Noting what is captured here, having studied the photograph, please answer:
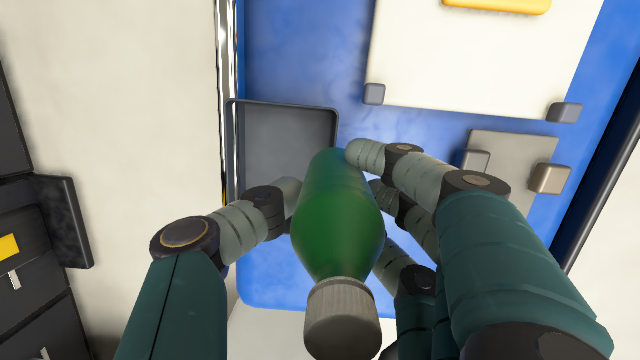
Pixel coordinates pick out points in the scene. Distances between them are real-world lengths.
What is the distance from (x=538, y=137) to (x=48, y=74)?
1.713 meters

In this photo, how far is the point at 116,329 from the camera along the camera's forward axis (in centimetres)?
146.9

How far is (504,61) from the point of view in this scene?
275 millimetres

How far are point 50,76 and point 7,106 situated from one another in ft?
0.740

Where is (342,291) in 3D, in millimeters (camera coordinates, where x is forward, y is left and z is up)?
(77, -8, -38)

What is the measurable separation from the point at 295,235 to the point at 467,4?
31.2cm

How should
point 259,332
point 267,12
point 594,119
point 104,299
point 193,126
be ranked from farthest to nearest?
point 104,299
point 193,126
point 259,332
point 594,119
point 267,12

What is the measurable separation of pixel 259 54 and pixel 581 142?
1.607ft

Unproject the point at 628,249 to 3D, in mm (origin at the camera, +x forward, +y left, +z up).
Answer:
(1245, -1705, -384)

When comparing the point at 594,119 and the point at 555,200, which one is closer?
the point at 594,119

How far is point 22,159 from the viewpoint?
1.061m

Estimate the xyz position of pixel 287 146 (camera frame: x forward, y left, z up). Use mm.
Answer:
(337, 49, 50)

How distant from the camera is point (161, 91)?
3.337 ft

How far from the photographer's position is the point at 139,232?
1.243 m

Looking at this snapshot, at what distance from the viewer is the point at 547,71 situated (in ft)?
0.911

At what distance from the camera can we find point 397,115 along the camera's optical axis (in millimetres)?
329

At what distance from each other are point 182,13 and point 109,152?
745 millimetres

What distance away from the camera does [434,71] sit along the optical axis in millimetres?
279

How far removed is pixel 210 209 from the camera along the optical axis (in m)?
1.196

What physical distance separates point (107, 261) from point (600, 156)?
1990mm

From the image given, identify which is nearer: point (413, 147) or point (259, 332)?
point (413, 147)

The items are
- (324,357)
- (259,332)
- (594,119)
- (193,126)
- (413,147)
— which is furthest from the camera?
(193,126)

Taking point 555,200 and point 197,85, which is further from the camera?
point 197,85
